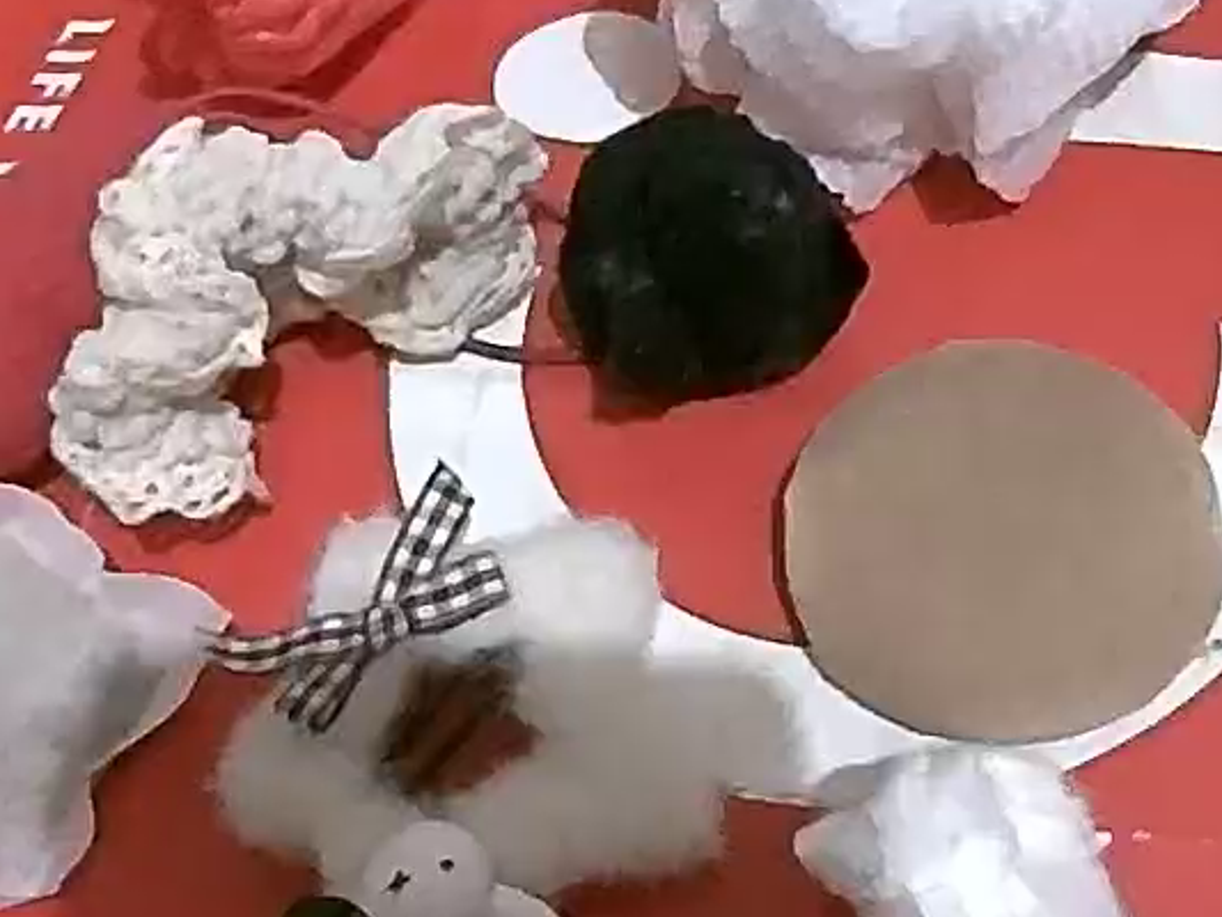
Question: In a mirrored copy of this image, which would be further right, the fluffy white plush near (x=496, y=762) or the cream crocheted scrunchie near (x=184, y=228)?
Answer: The cream crocheted scrunchie

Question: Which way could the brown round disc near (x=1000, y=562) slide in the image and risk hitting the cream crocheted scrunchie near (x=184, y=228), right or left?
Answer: Left

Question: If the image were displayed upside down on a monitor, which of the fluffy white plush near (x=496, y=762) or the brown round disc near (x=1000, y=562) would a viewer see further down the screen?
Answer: The brown round disc

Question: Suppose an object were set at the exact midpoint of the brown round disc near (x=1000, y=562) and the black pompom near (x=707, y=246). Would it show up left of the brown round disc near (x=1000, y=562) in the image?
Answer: Yes

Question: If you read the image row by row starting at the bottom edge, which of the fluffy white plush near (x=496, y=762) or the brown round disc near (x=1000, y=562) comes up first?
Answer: The fluffy white plush

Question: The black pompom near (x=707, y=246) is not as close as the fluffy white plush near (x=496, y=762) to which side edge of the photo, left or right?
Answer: Left

